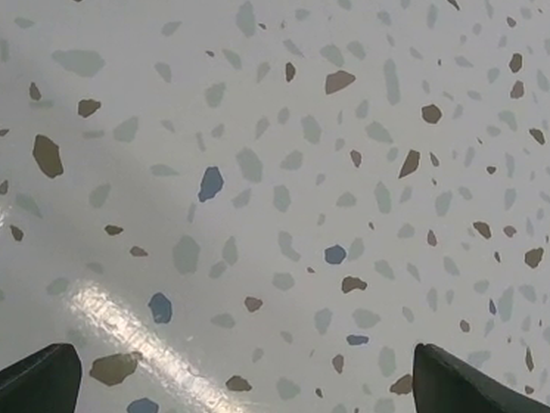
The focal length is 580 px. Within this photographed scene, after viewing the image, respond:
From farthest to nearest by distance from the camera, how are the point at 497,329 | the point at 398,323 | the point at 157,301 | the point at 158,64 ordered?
1. the point at 497,329
2. the point at 398,323
3. the point at 158,64
4. the point at 157,301

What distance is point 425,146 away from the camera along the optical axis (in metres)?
0.403

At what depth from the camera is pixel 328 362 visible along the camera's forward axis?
1.090ft

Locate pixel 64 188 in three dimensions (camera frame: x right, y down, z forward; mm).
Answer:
(-102, -9, 279)

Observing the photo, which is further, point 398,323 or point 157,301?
point 398,323

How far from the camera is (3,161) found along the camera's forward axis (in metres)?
0.268

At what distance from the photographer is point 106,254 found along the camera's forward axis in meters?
0.282

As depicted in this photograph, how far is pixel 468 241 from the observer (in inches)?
16.05

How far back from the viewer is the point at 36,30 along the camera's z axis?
28.8cm

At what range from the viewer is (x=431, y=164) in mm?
403

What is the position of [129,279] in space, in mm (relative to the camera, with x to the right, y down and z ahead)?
(-73, 37, 285)

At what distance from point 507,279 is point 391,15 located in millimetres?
207

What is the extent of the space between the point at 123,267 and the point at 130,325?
0.095 feet

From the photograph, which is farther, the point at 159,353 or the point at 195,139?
the point at 195,139

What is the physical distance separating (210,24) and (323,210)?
0.125m

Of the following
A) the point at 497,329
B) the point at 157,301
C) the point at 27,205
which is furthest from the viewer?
the point at 497,329

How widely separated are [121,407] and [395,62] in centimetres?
28.4

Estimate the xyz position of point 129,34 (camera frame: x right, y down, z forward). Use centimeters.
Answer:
(-7.7, -9.0, 31.1)

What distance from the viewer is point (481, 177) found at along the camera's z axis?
42.6cm

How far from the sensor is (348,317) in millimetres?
345

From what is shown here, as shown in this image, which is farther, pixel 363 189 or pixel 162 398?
pixel 363 189

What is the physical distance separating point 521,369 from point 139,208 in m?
0.301

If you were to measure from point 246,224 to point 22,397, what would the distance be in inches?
8.52
